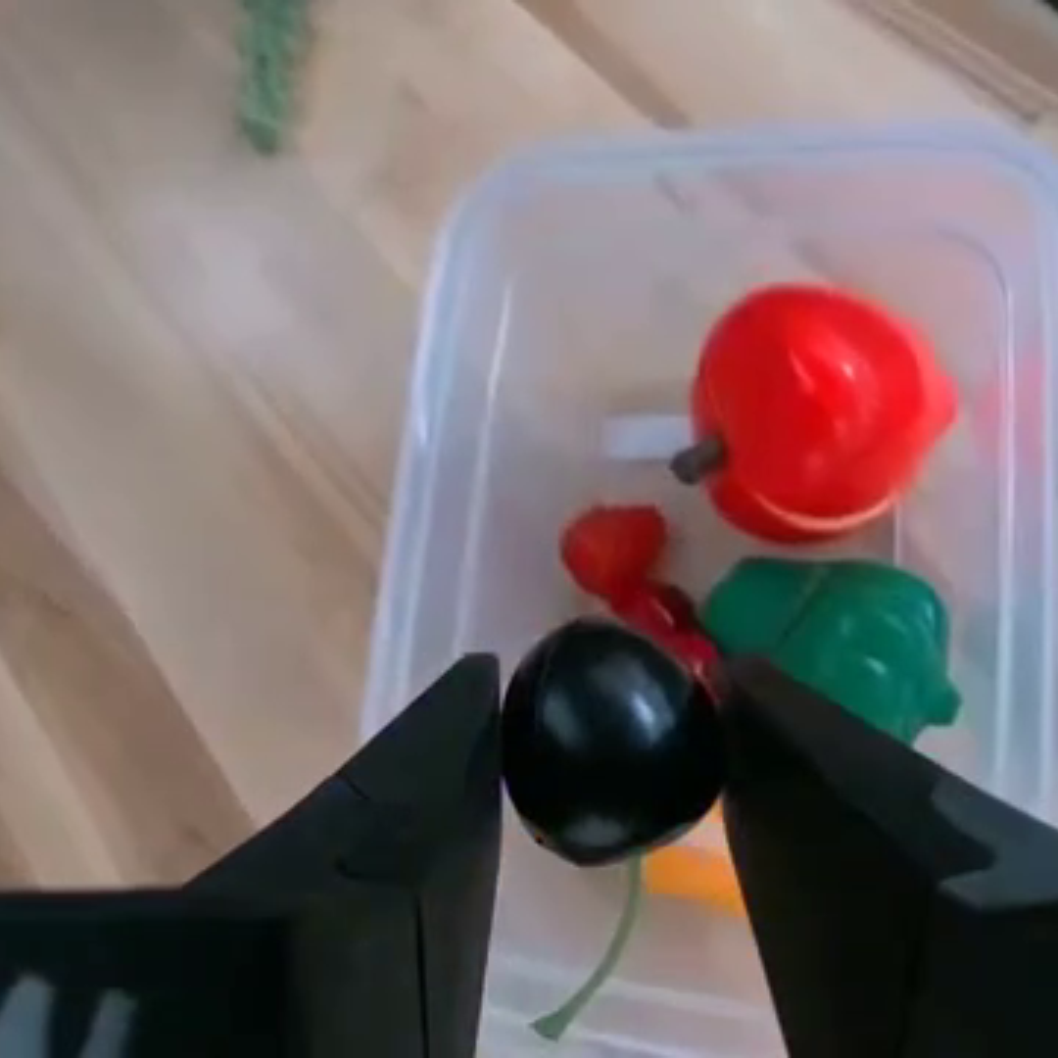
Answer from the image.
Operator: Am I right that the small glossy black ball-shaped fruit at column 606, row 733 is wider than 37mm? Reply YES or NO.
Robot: NO.
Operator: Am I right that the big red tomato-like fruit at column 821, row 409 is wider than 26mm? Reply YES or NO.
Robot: YES.
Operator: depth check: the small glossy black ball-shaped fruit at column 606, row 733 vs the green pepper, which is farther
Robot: green pepper
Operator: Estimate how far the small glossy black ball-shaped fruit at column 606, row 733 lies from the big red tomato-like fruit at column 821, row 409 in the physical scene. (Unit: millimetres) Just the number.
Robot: 130
